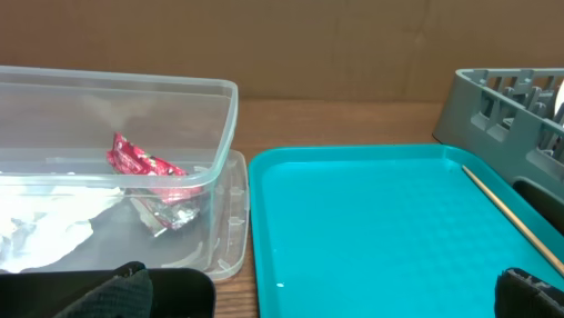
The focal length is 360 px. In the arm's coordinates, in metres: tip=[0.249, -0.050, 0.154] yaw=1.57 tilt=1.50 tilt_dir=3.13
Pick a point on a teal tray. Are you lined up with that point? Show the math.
Teal tray: pixel (386, 244)
Where the gripper would land if it went straight down: below the picture
Gap right in the picture ≈ 0.078 m
Gap up in the picture ≈ 0.188 m
Picture right, in the arm's axes = (cos(yaw), sin(yaw)) = (cos(1.57), sin(1.57)) = (0.001, 1.000)
Picture up, in the arm's axes = (-sin(yaw), cos(yaw)) = (-1.000, 0.001)
Move = gap right · picture right + gap up · picture up = 0.078 · (0.001, 1.000) + 0.188 · (-1.000, 0.001) = (-0.188, 0.078) m
Target = tip + move = (0.249, -0.050) + (-0.188, 0.078) = (0.061, 0.028) m
Distance to move = √((-0.188)² + 0.078²) = 0.204 m
Lined up (within 0.02 m)? 0.204 ≥ 0.02, so no
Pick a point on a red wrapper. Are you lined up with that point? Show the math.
Red wrapper: pixel (130, 160)
Where the gripper would land if it went straight down: below the picture
Gap right in the picture ≈ -0.181 m
Gap up in the picture ≈ 0.241 m
Picture right, in the arm's axes = (cos(yaw), sin(yaw)) = (cos(1.57), sin(1.57)) = (0.001, 1.000)
Picture up, in the arm's axes = (-sin(yaw), cos(yaw)) = (-1.000, 0.001)
Move = gap right · picture right + gap up · picture up = -0.181 · (0.001, 1.000) + 0.241 · (-1.000, 0.001) = (-0.241, -0.181) m
Target = tip + move = (0.249, -0.050) + (-0.241, -0.181) = (0.008, -0.231) m
Distance to move = √((-0.241)² + (-0.181)²) = 0.301 m
Lined up (within 0.02 m)? 0.301 ≥ 0.02, so no
